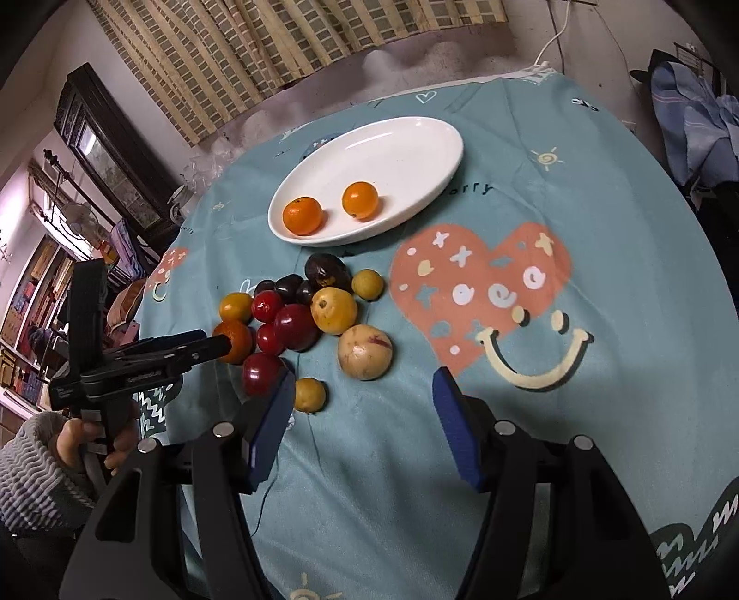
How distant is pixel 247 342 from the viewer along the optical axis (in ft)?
0.84

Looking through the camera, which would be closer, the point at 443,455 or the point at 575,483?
the point at 575,483

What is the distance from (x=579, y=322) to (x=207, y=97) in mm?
1392

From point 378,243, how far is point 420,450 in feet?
0.62

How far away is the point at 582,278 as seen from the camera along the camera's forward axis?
0.16 metres

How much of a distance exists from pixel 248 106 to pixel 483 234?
1078 mm

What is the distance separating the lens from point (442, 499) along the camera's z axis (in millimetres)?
134

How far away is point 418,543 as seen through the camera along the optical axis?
4.81 inches

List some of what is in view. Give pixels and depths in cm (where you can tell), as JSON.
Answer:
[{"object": "dark cabinet", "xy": [106, 153]}, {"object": "pale round fruit", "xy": [364, 351], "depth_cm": 18.8}, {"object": "thin cable", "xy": [272, 483]}, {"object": "white oval dish", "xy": [415, 138], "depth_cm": 33.3}]

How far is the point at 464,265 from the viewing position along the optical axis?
0.21 meters

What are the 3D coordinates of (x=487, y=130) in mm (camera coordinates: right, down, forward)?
(152, -215, 286)

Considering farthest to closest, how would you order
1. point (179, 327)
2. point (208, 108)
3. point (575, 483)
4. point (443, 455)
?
point (208, 108), point (179, 327), point (443, 455), point (575, 483)

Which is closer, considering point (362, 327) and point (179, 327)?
point (362, 327)

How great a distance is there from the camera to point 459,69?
2.339 feet

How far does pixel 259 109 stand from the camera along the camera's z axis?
3.164ft

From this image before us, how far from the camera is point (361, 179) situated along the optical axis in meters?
0.34

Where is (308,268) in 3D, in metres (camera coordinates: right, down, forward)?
(-0.050, -0.029, 0.241)

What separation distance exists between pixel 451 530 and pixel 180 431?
278mm
